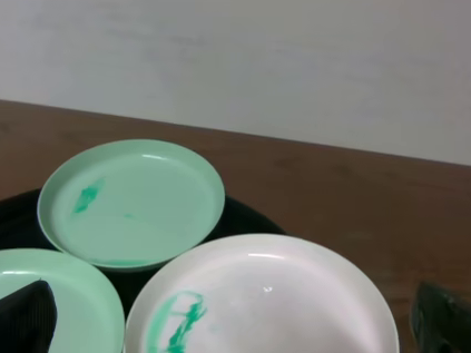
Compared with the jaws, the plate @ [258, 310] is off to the right.
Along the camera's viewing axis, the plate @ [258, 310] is 284 mm out.
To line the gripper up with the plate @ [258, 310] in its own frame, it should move 24 mm to the right and 140 mm down.
